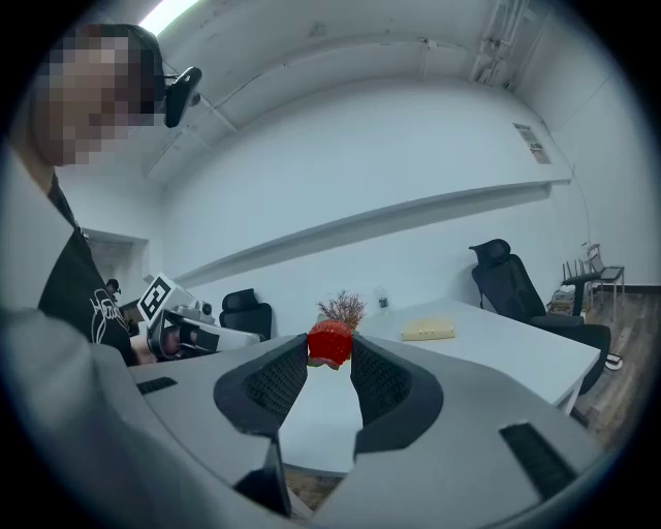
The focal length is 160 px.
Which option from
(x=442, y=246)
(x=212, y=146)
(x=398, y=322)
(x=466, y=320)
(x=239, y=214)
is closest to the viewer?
(x=466, y=320)

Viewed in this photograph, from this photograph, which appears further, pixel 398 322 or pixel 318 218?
pixel 318 218

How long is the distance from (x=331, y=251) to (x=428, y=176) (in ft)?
3.02

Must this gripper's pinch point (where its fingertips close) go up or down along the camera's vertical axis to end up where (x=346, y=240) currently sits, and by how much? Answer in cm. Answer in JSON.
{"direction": "up", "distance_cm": 22.2}

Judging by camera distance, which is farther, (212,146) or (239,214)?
(212,146)

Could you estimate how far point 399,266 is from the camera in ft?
3.57

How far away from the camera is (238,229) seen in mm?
1230

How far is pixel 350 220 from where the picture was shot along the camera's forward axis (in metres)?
1.11

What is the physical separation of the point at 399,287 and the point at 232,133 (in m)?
2.42

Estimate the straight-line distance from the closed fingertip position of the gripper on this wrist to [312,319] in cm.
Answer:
117.3

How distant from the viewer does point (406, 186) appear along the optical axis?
96.7cm

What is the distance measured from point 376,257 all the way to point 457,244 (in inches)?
25.60

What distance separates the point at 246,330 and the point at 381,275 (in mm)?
1189

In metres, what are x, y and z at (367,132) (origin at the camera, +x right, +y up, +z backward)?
(0.305, 1.066, -1.050)

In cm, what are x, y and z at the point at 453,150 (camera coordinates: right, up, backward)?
(99.2, 89.9, -89.3)

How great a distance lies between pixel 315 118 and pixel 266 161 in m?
0.62

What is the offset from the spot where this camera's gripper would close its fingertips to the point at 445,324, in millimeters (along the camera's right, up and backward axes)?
(479, -202, -422)

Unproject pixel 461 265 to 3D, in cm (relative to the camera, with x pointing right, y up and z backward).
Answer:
(100.0, -1.9, -98.9)

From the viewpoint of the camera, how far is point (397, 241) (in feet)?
3.60

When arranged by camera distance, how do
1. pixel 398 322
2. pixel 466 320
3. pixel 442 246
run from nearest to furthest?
pixel 466 320 → pixel 398 322 → pixel 442 246

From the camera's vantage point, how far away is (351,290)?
114.8 cm

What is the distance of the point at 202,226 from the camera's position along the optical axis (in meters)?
1.35

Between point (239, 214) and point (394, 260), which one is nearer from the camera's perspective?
point (394, 260)

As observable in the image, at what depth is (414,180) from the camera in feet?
3.14

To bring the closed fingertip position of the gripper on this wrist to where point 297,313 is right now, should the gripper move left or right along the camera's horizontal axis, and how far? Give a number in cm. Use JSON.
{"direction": "left", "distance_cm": 25.4}

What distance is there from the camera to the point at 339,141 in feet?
3.59

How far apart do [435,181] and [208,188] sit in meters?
2.16
